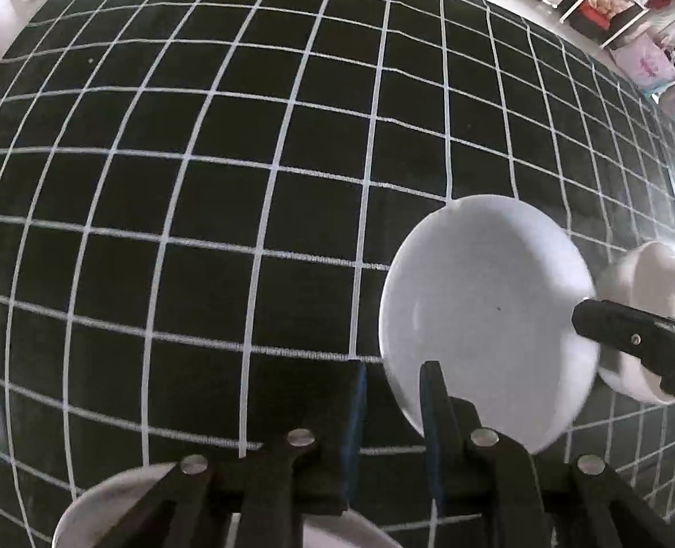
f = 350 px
Could you figure out which of the point at column 235, row 186 and the plain white bowl at column 486, row 307 is farther away?
The point at column 235, row 186

Estimate how far the plain white bowl at column 486, row 307 lies from the black grid-patterned tablecloth at column 212, row 179 in the physical scene. No need to be exact.
6 inches

How far away does the black grid-patterned tablecloth at column 212, row 179 sit from the point where this was shot? No need to be exact.
7 inches

